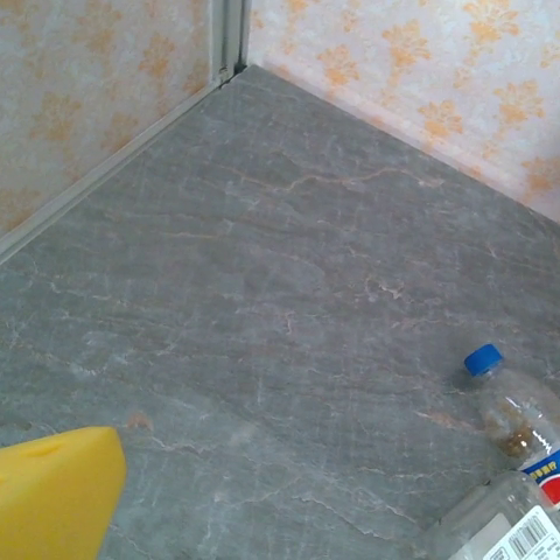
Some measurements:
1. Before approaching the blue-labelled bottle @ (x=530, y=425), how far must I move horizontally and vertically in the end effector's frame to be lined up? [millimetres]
142 millimetres to the right, 186 millimetres down
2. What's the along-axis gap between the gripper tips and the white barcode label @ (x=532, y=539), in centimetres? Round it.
13 centimetres
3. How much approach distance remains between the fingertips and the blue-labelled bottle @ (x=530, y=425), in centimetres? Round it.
21 centimetres
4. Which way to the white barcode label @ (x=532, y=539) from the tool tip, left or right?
right
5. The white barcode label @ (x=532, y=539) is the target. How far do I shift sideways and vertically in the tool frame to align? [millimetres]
122 millimetres to the right, 214 millimetres down
